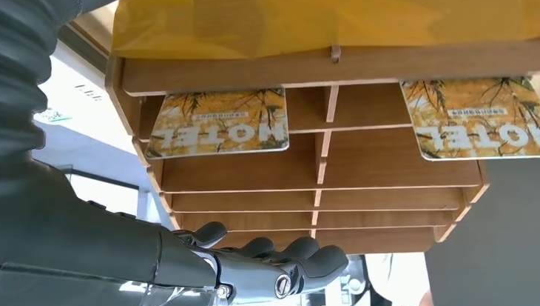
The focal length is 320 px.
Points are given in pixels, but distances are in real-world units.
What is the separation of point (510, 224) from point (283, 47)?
29.5 cm

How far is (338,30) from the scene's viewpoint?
5.64 inches

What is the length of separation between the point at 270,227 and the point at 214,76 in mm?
134

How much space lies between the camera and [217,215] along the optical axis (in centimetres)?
24.3

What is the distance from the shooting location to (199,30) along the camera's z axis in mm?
148

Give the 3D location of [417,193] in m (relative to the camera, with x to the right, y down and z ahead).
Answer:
(0.102, 0.028, 0.221)

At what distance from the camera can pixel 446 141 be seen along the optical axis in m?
0.12

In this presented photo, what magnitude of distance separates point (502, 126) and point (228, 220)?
18.1 cm

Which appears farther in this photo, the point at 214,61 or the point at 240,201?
the point at 240,201

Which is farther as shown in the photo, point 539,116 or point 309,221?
point 309,221

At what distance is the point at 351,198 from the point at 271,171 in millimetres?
60

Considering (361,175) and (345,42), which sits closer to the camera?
(345,42)

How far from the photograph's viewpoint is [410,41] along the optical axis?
144 millimetres

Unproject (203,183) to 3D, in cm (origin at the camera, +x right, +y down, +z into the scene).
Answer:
(-4.2, 2.0, 20.2)

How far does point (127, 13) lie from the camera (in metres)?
0.15

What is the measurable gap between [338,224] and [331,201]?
0.092ft

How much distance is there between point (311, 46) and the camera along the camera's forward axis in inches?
5.68

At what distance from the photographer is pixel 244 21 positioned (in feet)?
0.48

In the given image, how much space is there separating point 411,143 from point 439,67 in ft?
0.25

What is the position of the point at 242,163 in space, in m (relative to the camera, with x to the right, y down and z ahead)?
(-0.018, 0.007, 0.209)

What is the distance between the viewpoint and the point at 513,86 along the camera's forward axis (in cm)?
14.0
